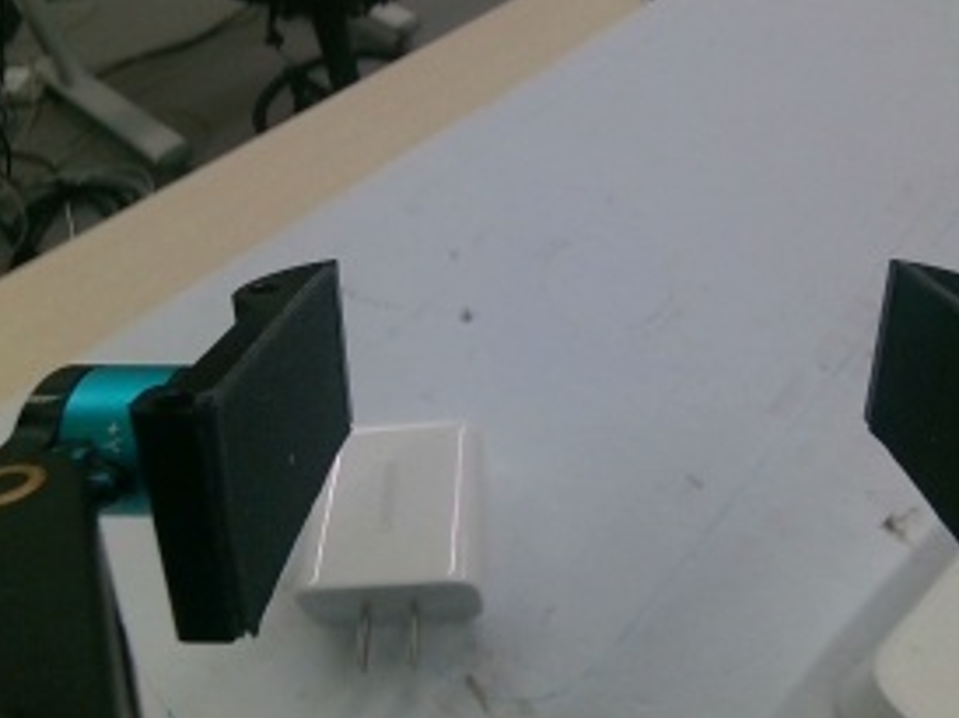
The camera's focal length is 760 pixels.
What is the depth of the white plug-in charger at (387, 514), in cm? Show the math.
Physical size ≈ 5.0 cm
Edge pixels: (386, 429), (390, 621)
Size in pixels = √((390 - 386)² + (621 - 429)²) = 192 px
Depth = focal length · physical size / size in pixels = 760 · 5.0 / 192 = 19.8 cm
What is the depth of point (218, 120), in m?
1.47
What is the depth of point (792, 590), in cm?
20.9
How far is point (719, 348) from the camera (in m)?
0.27
